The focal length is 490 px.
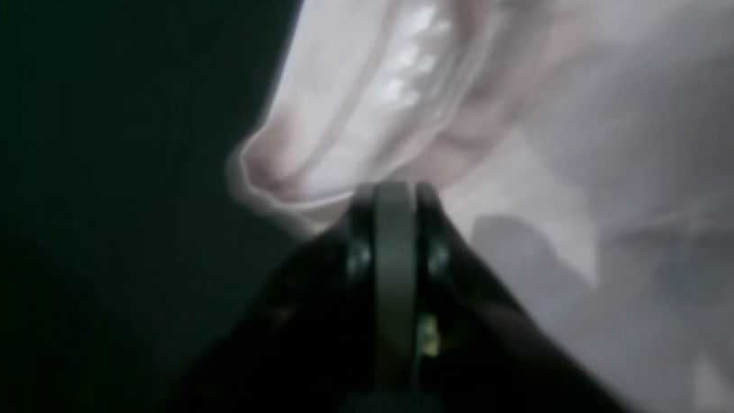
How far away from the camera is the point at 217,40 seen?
0.240 m

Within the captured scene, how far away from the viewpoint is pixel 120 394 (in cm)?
31.3

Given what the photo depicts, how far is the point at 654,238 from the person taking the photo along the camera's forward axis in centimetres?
16.7

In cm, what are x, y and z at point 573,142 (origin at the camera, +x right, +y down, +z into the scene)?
(7.4, -2.3, 17.2)

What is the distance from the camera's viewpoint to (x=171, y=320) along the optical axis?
283 mm

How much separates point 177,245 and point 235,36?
0.114 m

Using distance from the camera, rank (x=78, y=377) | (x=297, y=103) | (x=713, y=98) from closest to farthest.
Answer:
(x=713, y=98), (x=297, y=103), (x=78, y=377)

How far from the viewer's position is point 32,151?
0.990 feet

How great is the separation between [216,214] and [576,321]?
0.179 metres

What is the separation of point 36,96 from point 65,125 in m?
0.024

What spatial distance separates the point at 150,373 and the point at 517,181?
248 mm

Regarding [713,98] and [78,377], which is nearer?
[713,98]

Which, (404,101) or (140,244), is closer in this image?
(404,101)

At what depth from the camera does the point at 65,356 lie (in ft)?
1.070

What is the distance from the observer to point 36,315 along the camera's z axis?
0.328m

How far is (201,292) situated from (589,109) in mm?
211

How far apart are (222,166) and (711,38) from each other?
208 millimetres

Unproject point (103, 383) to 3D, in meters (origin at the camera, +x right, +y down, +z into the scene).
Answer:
(-0.170, 0.116, 0.318)

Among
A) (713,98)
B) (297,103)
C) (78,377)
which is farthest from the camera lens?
(78,377)

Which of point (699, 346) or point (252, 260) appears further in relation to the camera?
point (252, 260)

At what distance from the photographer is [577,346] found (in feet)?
0.618

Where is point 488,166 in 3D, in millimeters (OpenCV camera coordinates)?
(47, -15, 188)

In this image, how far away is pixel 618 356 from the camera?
18.2cm
